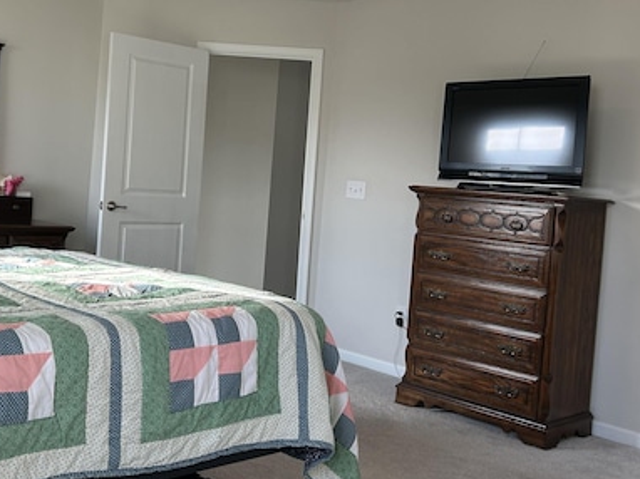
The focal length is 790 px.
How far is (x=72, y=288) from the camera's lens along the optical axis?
2.23 m

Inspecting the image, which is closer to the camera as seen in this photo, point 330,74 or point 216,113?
point 330,74

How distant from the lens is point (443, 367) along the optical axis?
4.10 m

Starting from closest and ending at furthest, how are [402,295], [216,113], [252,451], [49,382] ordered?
[49,382], [252,451], [402,295], [216,113]

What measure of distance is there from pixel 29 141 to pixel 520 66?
2952mm

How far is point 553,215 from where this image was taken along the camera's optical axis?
144 inches

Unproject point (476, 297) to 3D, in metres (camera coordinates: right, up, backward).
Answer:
(0.76, -0.28, -3.97)

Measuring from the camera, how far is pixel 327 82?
528cm

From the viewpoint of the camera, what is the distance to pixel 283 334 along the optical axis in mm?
2154

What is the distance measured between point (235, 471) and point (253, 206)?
3.74m

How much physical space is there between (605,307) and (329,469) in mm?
2270

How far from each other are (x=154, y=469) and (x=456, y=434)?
222 centimetres

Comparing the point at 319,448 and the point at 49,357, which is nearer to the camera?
the point at 49,357

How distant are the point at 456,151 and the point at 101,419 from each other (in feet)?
9.79

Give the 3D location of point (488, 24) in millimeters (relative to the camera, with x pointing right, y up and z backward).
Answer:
(955, 1224, -4507)

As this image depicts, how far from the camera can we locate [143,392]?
6.02ft

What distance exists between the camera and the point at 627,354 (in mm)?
3958

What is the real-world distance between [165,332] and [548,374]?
2.34 metres

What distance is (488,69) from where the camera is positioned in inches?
177

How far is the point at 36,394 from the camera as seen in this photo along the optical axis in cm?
166

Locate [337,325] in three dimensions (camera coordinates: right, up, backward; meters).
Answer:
(0.11, -0.56, -5.29)

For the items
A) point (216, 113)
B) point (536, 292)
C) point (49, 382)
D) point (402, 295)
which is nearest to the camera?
point (49, 382)

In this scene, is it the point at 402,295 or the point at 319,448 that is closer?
the point at 319,448
